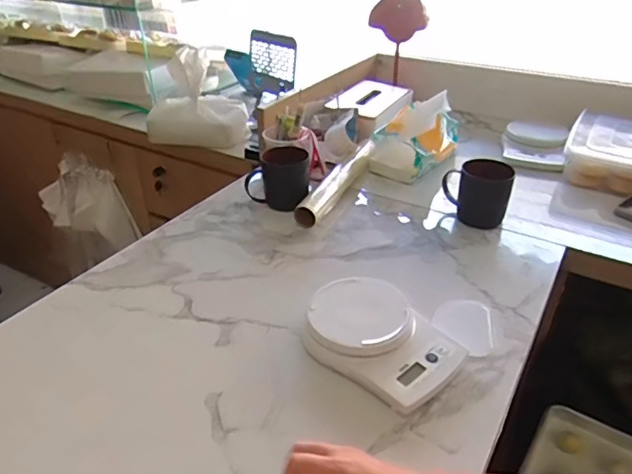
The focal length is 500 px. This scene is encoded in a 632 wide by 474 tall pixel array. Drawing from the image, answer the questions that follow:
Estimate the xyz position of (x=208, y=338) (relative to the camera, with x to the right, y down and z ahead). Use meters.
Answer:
(-0.134, 0.127, 0.628)

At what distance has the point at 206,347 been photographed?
615mm

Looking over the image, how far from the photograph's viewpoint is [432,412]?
1.771 ft

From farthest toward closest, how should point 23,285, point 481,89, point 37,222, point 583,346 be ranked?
point 23,285 > point 37,222 > point 481,89 > point 583,346

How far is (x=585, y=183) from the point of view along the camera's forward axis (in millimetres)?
920

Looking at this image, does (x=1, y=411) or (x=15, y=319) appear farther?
(x=15, y=319)

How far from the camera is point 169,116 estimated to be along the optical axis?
1.09m

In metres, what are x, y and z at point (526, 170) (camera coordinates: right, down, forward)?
(0.405, -0.129, 0.969)

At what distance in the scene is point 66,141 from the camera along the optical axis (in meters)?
1.40

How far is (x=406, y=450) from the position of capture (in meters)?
0.50

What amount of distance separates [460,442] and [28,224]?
167.2cm

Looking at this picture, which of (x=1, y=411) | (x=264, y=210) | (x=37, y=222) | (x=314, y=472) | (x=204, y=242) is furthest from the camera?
(x=37, y=222)

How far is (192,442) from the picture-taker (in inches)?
20.09

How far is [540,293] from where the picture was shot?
687mm

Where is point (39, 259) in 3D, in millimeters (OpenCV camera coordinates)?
(-1023, 83, 1866)

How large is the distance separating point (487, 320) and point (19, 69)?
145.7cm

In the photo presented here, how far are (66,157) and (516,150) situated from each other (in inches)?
46.06

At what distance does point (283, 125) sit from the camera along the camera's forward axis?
3.225ft

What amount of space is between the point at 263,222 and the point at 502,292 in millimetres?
402

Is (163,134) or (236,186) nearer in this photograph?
(236,186)

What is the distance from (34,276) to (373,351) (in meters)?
1.82

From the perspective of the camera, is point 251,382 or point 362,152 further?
point 362,152

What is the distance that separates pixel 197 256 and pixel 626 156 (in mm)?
751
